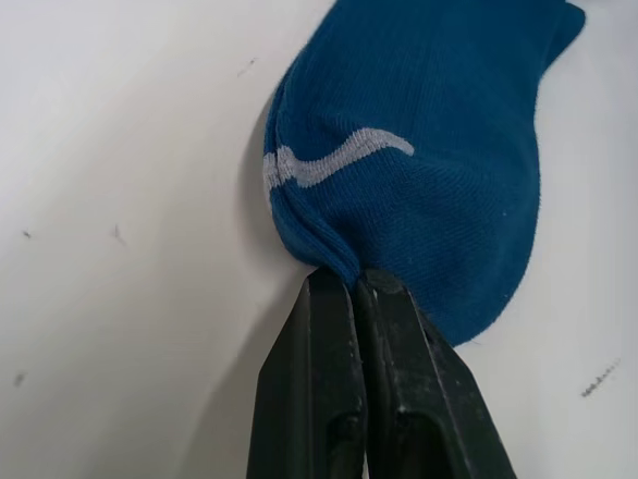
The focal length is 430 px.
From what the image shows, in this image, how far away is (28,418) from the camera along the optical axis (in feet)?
0.243

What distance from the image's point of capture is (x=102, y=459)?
0.074m

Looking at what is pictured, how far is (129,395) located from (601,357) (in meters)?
0.117

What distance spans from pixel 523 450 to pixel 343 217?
0.068 metres

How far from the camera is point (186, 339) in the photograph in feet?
0.284

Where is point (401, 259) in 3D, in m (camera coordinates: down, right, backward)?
(0.004, 0.018, -0.096)

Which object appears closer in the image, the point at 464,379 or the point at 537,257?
the point at 464,379

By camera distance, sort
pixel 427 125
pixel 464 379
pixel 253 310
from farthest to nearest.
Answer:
1. pixel 427 125
2. pixel 253 310
3. pixel 464 379

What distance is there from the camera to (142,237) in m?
0.094

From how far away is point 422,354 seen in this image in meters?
0.066

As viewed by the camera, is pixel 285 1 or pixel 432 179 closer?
pixel 432 179

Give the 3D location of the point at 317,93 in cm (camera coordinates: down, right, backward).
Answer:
(-3.7, -0.1, -11.0)

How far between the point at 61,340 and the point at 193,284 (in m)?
0.027

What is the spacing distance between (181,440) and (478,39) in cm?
14.9

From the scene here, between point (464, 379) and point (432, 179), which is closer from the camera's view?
point (464, 379)

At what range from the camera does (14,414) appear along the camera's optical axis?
0.242 feet

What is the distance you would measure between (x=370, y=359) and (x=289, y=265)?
3.6cm

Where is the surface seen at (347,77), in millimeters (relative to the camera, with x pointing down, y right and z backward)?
(-44, 7, -117)

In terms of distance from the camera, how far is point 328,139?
10.2 centimetres

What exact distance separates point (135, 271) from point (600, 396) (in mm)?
118

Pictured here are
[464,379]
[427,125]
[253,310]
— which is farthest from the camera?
[427,125]

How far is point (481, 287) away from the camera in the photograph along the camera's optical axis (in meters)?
0.105

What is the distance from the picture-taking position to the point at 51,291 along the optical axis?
0.085m
